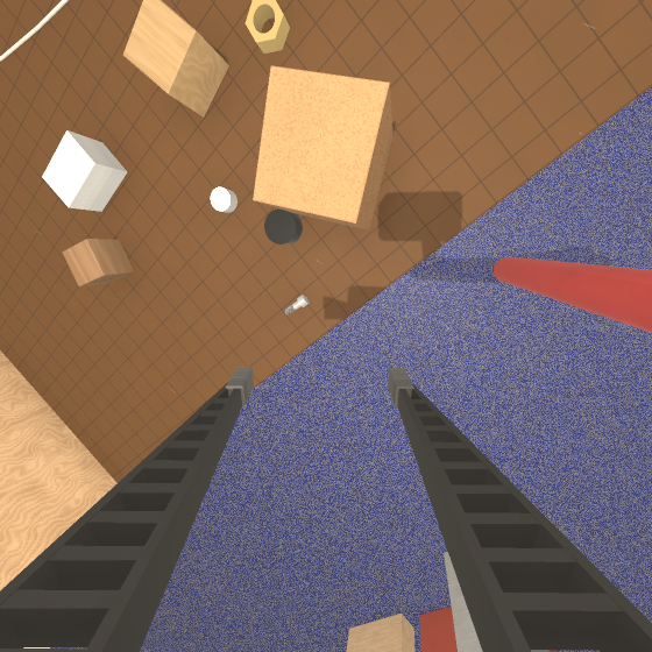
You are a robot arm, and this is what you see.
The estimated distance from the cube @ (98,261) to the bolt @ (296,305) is 0.235 meters.
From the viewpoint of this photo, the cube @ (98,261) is 0.343 meters away.
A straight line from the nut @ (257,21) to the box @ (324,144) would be 0.180 meters long.
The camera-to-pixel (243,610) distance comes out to 1.920 meters.
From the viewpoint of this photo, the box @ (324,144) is 0.205 meters away.
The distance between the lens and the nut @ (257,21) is 0.273 meters.
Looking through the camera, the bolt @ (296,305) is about 0.333 meters away.
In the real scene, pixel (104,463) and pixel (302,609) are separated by 1.973 meters, point to point.
